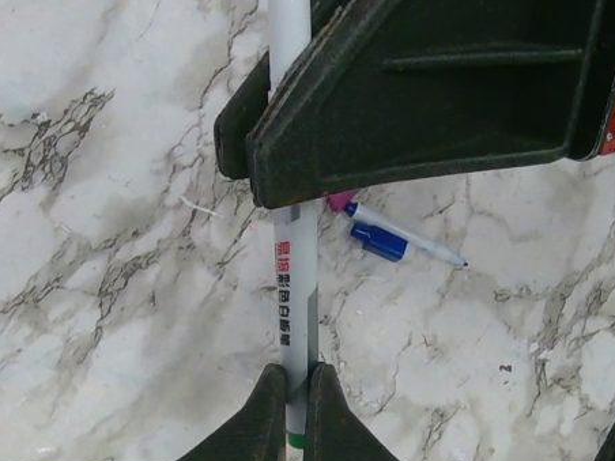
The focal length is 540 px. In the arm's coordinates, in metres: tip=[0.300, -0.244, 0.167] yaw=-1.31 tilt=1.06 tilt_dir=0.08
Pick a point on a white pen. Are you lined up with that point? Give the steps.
White pen: at (294, 276)
Going straight down, the gripper lands at: (232, 385)
Error right in the image ~ -0.008 m (measured in the arm's xy plane; from this camera angle, the point appears right of the landing spot)
Error up in the image ~ 0.024 m
Image right, in the arm's axes = (cos(yaw), sin(yaw)) = (cos(-1.31), sin(-1.31)) = (0.258, -0.966)
Image up, in the arm's axes = (-sin(yaw), cos(yaw)) = (0.966, 0.258)
Move = error right * image right + error up * image up = -0.008 * (0.258, -0.966) + 0.024 * (0.966, 0.258) = (0.021, 0.014) m
Target = tip + move = (0.300, -0.244) + (0.021, 0.014) = (0.321, -0.230) m
Length of the move = sqrt(0.021**2 + 0.014**2) = 0.025 m
Lined up (within 0.02 m)? 0.025 >= 0.02, so no
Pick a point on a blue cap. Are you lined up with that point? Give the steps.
Blue cap: at (396, 244)
Going straight down, the gripper lands at: (232, 385)
Error right in the image ~ 0.093 m
Error up in the image ~ 0.083 m
Image right, in the arm's axes = (cos(yaw), sin(yaw)) = (cos(-1.31), sin(-1.31)) = (0.258, -0.966)
Image up, in the arm's axes = (-sin(yaw), cos(yaw)) = (0.966, 0.258)
Move = error right * image right + error up * image up = 0.093 * (0.258, -0.966) + 0.083 * (0.966, 0.258) = (0.104, -0.068) m
Target = tip + move = (0.300, -0.244) + (0.104, -0.068) = (0.404, -0.312) m
Length of the move = sqrt(0.104**2 + (-0.068)**2) = 0.124 m
Lined up (within 0.02 m)? 0.124 >= 0.02, so no
